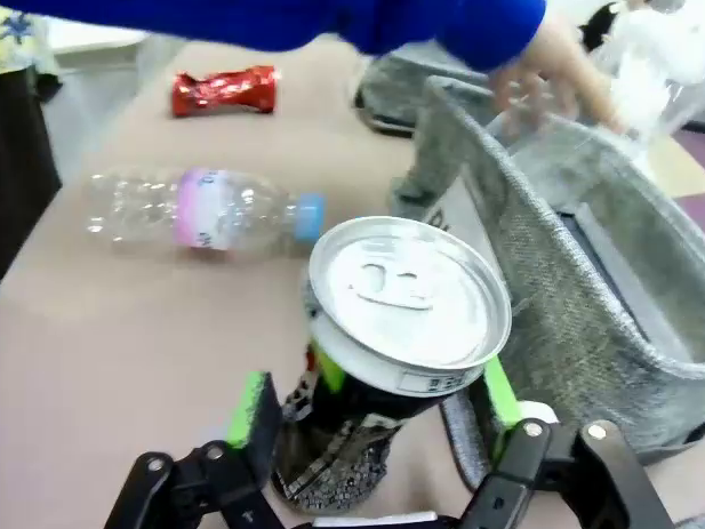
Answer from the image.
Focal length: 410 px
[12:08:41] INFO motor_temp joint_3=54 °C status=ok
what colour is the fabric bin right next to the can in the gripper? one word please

grey

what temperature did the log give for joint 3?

the log gave 54 °C for joint 3.

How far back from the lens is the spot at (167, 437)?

~18.2 cm

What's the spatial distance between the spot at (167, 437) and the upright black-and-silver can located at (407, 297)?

~15.0 cm

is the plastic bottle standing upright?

no, it's lying on its side.

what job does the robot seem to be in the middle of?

it looks like it's picking up empty drink containers to sort them into the grey bins.

